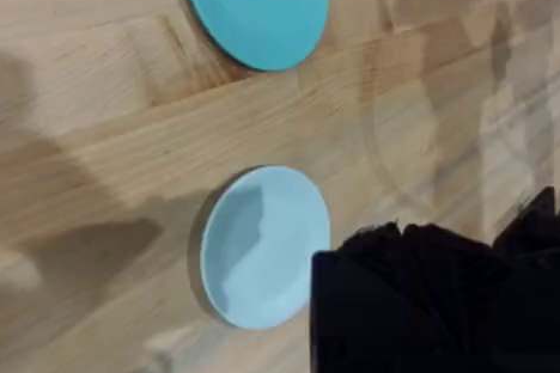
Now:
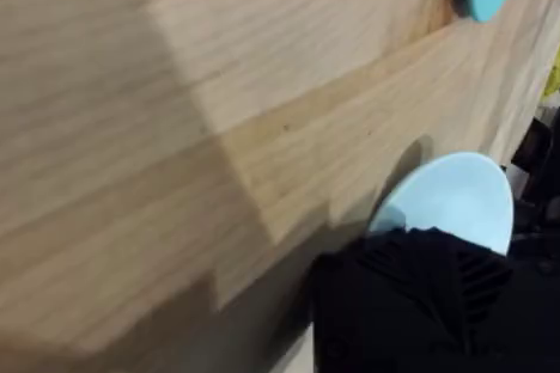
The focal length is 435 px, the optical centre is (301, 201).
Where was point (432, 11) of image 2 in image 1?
[207, 74]
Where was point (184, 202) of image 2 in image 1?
out of view
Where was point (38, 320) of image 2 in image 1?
out of view
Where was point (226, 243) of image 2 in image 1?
[28, 209]
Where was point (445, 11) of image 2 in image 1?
[229, 71]
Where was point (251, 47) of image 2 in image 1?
[6, 115]
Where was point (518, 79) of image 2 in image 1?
[490, 100]
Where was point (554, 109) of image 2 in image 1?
out of view
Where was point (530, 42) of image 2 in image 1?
[484, 66]
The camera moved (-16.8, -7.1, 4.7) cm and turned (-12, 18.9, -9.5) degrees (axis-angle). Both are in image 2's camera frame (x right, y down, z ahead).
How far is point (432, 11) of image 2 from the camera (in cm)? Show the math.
Same point in image 1: (207, 74)
Lens distortion: small
Corrected for the turn = (207, 74) rotated by (12, -18.9, 9.5) degrees = (58, -92)
Disparity in x = 58 − 432 = -374 px
Pixels from centre = 58 − 301 = -243 px
Depth = (focal length × move right − pixels from centre × move ahead) / disparity = (435 × (-16.8) − (-243) × 4.7) / (-374) = (-7308 − (-1142.1)) / (-374) = -6165.9 / (-374) = 16.5 cm
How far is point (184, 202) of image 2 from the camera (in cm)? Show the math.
Same point in image 1: out of view, so can't triangulate
Depth by eye ≈ 8.5 cm
